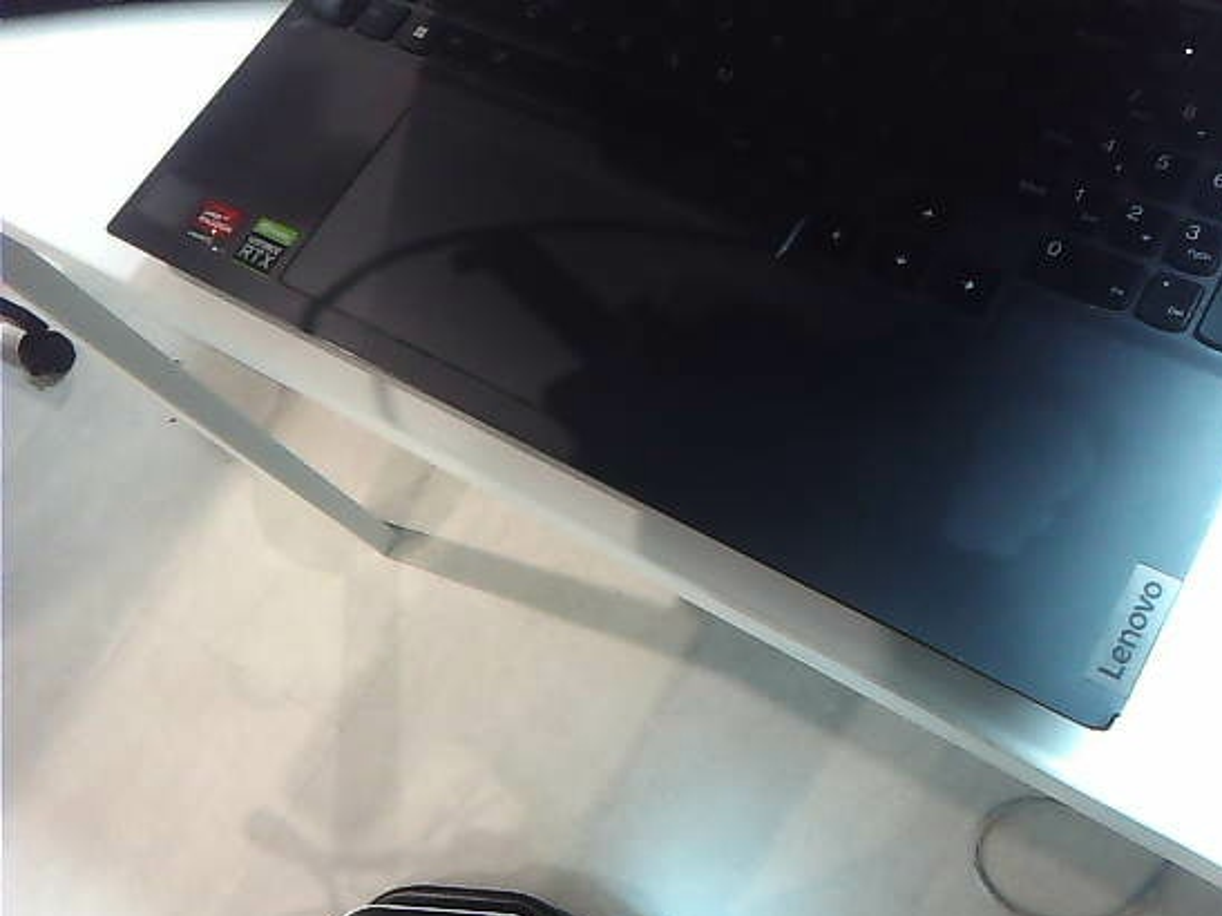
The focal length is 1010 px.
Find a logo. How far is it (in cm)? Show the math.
Position in the image: (1120, 657)
Endpoints: (1105, 687), (1160, 572)
Apparent span = √((1160 - 1105)² + (687 - 572)²) = 127 px
True span ≈ 3.1 cm
Depth = focal length × true span / apparent span = 1010 × 3.1 / 127 = 24.7 cm
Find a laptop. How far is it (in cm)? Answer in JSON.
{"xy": [921, 296], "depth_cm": 28.3}
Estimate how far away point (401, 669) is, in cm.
111.0
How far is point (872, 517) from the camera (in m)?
0.262
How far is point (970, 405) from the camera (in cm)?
26.9
